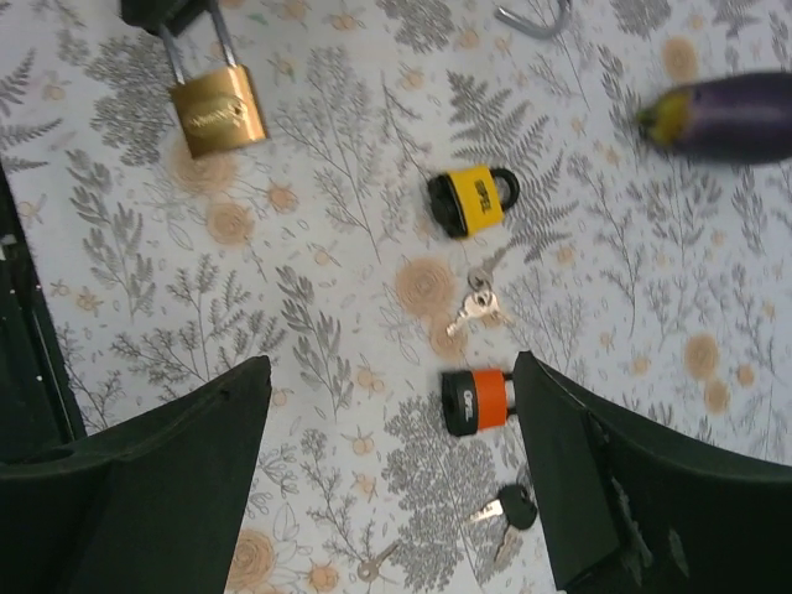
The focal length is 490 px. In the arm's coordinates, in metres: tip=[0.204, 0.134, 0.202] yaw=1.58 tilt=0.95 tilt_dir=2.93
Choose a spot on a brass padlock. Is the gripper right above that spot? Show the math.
Brass padlock: pixel (218, 111)
Spot straight below the gripper: (315, 342)
Gap right in the image ≈ -0.054 m
Gap up in the image ≈ 0.087 m
Image right, in the arm's axes = (cos(yaw), sin(yaw)) = (cos(1.58), sin(1.58)) = (-0.009, 1.000)
Image up, in the arm's axes = (-sin(yaw), cos(yaw)) = (-1.000, -0.009)
Move = gap right · image right + gap up · image up = -0.054 · (-0.009, 1.000) + 0.087 · (-1.000, -0.009) = (-0.087, -0.055) m
Target = tip + move = (0.204, 0.134) + (-0.087, -0.055) = (0.117, 0.079) m
Length of the move = √((-0.087)² + (-0.055)²) = 0.103 m
Lined up (within 0.02 m)? 0.103 ≥ 0.02, so no
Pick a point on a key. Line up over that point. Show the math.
Key: pixel (477, 306)
Spot straight below the gripper: (315, 342)
Gap right in the image ≈ 0.120 m
Gap up in the image ≈ 0.026 m
Image right, in the arm's axes = (cos(yaw), sin(yaw)) = (cos(1.58), sin(1.58)) = (-0.009, 1.000)
Image up, in the arm's axes = (-sin(yaw), cos(yaw)) = (-1.000, -0.009)
Move = gap right · image right + gap up · image up = 0.120 · (-0.009, 1.000) + 0.026 · (-1.000, -0.009) = (-0.027, 0.120) m
Target = tip + move = (0.204, 0.134) + (-0.027, 0.120) = (0.177, 0.254) m
Length of the move = √((-0.027)² + 0.120²) = 0.123 m
Lined up before the move (within 0.02 m)? 0.123 ≥ 0.02, so no
